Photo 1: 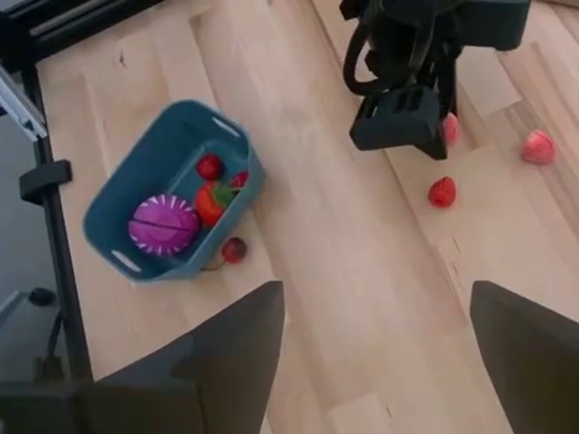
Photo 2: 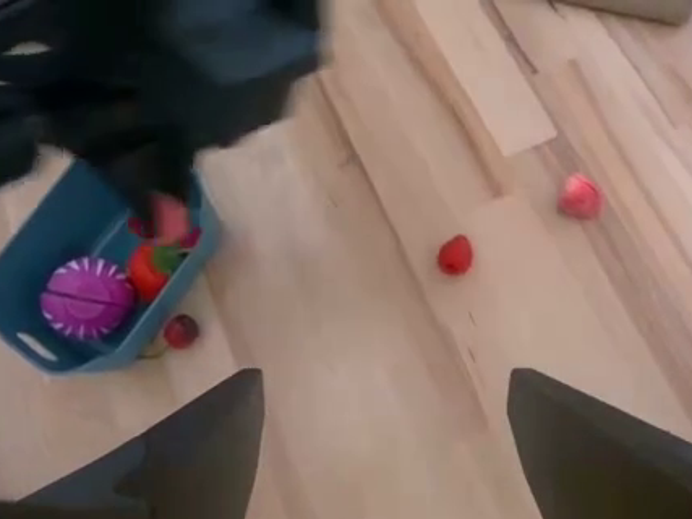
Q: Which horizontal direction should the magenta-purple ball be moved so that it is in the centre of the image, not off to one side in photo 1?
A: right
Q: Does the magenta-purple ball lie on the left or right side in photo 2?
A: left
